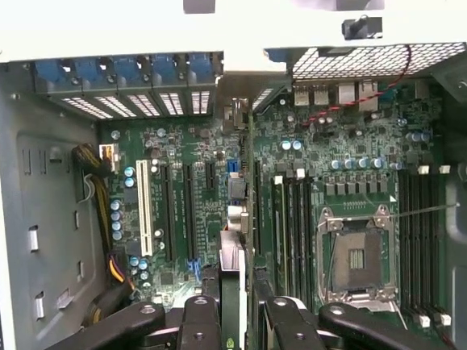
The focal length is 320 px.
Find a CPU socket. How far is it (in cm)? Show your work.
Pixel: (361, 266)
Edge pixels: (317, 260), (394, 257)
Apparent size = √((394 - 317)² + (260 - 257)²) = 77 px
True size ≈ 7.7 cm
Distance from the camera = focal length · true size / apparent size = 320 · 7.7 / 77 = 32.0 cm
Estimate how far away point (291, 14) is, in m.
0.145
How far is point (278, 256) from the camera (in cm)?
30.0
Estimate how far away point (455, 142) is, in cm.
29.3
